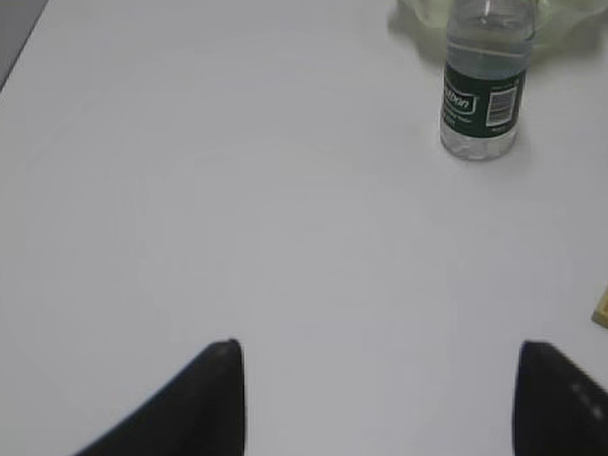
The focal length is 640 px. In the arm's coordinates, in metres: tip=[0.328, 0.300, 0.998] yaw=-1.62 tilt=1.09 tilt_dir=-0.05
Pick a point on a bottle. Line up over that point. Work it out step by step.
Bottle: pixel (483, 72)
Going straight down, the gripper lands: below the picture
Offset right in the picture ≈ 0.077 m
Offset up in the picture ≈ 0.306 m
Picture right, in the arm's axes = (cos(yaw), sin(yaw)) = (cos(-1.62), sin(-1.62)) = (-0.049, -0.999)
Picture up, in the arm's axes = (-sin(yaw), cos(yaw)) = (0.999, -0.049)
Move = offset right × picture right + offset up × picture up = 0.077 × (-0.049, -0.999) + 0.306 × (0.999, -0.049) = (0.302, -0.092) m
New position = tip + move = (0.328, 0.300) + (0.302, -0.092) = (0.630, 0.208) m
Length of the move = √(0.302² + (-0.092)²) = 0.316 m
Lined up before the move (within 0.02 m)? 0.316 ≥ 0.02, so no
